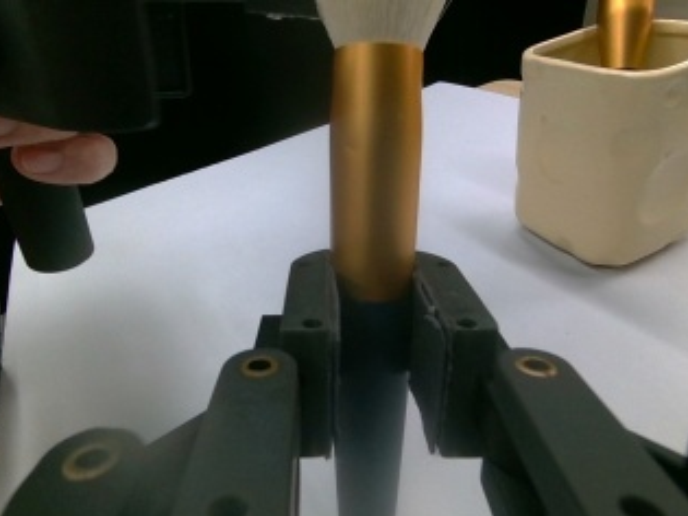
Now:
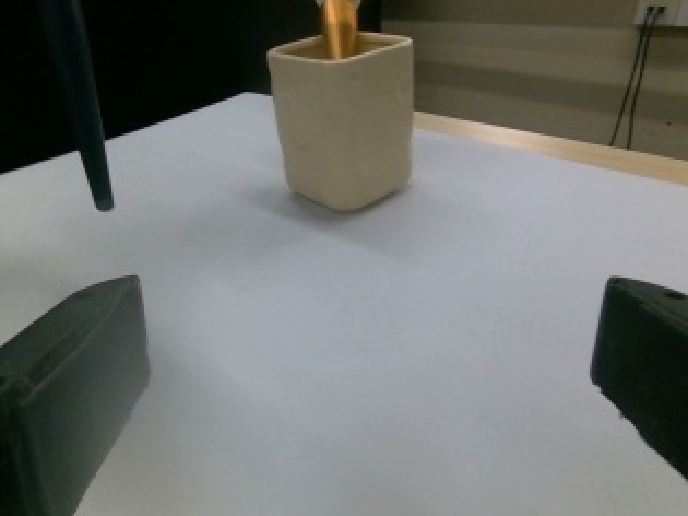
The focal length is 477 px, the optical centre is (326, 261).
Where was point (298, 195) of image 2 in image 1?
[528, 232]
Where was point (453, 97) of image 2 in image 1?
hidden
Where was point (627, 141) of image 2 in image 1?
out of view
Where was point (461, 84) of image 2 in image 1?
hidden
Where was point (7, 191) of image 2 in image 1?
[199, 192]
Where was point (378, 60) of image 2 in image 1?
out of view
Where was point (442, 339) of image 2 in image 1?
out of view
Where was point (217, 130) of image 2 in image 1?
hidden
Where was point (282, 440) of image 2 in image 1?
out of view
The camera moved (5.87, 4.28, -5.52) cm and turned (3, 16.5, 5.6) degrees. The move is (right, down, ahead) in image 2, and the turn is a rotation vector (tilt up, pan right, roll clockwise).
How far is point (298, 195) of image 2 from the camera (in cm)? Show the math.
Match in image 1: (528, 232)
Lens distortion: small
Corrected for the turn = (528, 232) rotated by (-3, -16.5, -5.6) degrees = (378, 247)
Shift in x = 378 - 298 = 80 px
Pixels from centre = 378 - 326 = 52 px
Depth = (focal length * move right - pixels from centre * move ahead) / shift = (477 * 5.87 - 52 * (-5.52)) / 80 = (2799.99 - (-287.04)) / 80 = 3087.03 / 80 = 38.6 cm
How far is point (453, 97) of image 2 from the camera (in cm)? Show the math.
Match in image 1: hidden, so can't triangulate
Depth by eye ~ 157.9 cm
